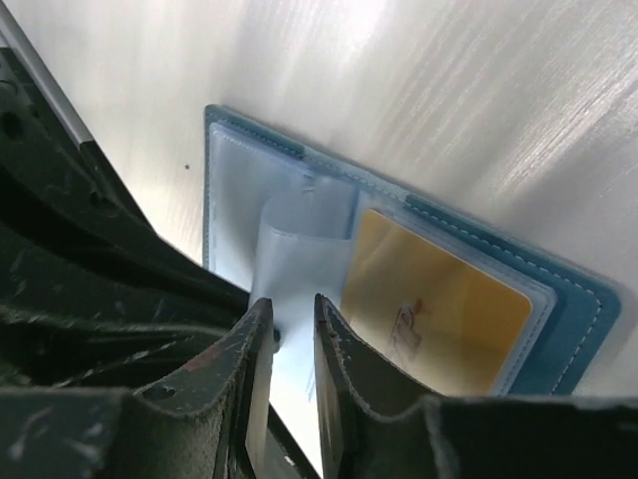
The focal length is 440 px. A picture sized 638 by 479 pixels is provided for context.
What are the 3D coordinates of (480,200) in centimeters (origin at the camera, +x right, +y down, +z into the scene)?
(4.2, -1.0, 11.5)

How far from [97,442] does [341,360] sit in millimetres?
65

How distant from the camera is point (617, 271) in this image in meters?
0.098

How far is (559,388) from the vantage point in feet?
0.364

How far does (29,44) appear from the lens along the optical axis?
336 mm

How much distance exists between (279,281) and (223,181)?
0.064 metres

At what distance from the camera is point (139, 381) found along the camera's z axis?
0.501 feet

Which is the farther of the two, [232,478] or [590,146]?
[590,146]

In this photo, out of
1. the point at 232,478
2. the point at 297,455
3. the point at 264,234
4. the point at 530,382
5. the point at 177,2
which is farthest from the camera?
the point at 297,455

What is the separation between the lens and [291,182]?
15.8 cm

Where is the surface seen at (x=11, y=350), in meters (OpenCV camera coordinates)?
(-0.084, 0.031, 0.117)

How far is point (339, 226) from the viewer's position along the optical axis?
144 mm

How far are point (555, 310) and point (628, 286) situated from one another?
16 millimetres

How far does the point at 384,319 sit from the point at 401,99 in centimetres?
6.7

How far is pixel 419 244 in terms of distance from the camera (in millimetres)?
127

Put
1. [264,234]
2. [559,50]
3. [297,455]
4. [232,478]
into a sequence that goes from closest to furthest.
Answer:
1. [232,478]
2. [559,50]
3. [264,234]
4. [297,455]

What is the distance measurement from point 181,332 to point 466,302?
8.9 cm

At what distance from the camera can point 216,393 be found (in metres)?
0.073

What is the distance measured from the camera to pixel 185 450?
0.046 metres

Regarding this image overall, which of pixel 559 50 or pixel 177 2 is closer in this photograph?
pixel 559 50

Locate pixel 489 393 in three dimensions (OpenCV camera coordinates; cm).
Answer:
(4.7, 4.2, 12.2)

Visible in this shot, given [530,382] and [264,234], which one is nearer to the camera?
[530,382]

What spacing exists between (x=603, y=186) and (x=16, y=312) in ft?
0.440
